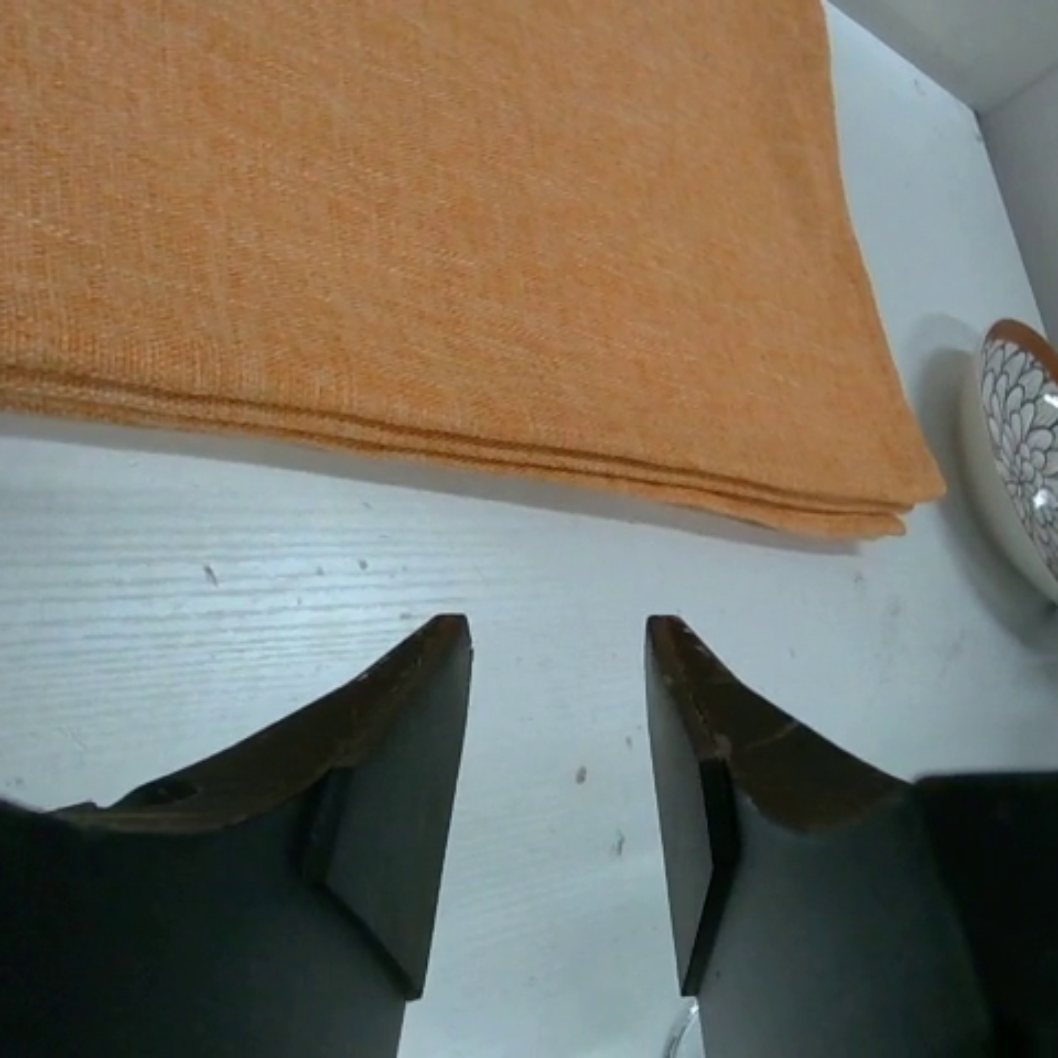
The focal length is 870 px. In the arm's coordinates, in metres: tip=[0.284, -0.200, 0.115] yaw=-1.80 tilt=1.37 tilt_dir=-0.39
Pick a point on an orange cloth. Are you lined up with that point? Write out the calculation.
Orange cloth: at (516, 236)
Spot straight below the gripper: (319, 740)
Offset right in the picture ≈ 0.044 m
Offset up in the picture ≈ 0.188 m
Picture right, in the arm's axes = (cos(yaw), sin(yaw)) = (cos(-1.80), sin(-1.80)) = (-0.227, -0.974)
Picture up, in the arm's axes = (-sin(yaw), cos(yaw)) = (0.974, -0.227)
Move = offset right × picture right + offset up × picture up = 0.044 × (-0.227, -0.974) + 0.188 × (0.974, -0.227) = (0.173, -0.086) m
Target = tip + move = (0.284, -0.200) + (0.173, -0.086) = (0.457, -0.286) m
Length of the move = √(0.173² + (-0.086)²) = 0.193 m
Lined up (within 0.02 m)? 0.193 ≥ 0.02, so no
